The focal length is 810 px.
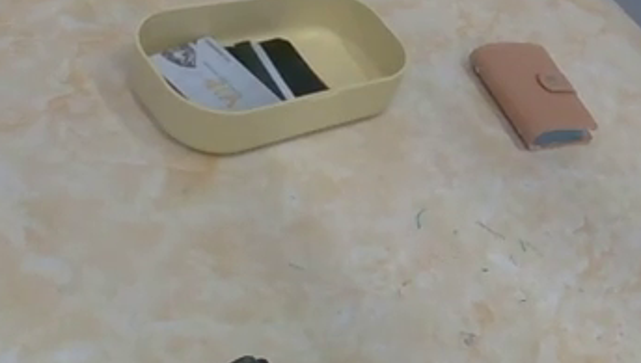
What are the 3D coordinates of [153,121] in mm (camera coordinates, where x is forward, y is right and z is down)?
(565, -103, -37)

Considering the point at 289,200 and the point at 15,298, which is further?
the point at 289,200

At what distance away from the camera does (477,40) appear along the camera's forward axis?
0.73 metres

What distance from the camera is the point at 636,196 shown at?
64.5 cm

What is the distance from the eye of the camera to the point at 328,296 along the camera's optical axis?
50.2 centimetres

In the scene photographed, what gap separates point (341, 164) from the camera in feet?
1.91

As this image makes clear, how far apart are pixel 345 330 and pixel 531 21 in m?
0.43

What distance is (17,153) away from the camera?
1.710ft

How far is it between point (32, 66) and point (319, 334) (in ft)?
0.84

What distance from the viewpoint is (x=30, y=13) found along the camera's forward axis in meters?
0.60

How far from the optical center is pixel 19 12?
1.982ft

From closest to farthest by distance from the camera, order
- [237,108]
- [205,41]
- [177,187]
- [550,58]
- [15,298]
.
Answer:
[15,298], [177,187], [237,108], [205,41], [550,58]

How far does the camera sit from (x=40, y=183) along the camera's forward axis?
51.1 cm

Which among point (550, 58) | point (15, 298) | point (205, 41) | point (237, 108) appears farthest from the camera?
point (550, 58)

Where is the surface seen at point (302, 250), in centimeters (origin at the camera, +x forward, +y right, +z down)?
(52.2, -0.9, 4.4)

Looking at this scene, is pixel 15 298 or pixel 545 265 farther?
pixel 545 265

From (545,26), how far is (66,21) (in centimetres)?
42.7

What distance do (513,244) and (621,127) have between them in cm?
21.2

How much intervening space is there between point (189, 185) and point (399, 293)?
0.15 meters

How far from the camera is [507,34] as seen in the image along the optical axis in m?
0.76

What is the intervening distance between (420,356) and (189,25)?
28.2 cm

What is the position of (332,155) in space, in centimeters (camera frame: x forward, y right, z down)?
(58.6, 1.1, -1.8)

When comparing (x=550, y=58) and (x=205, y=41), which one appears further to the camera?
(x=550, y=58)
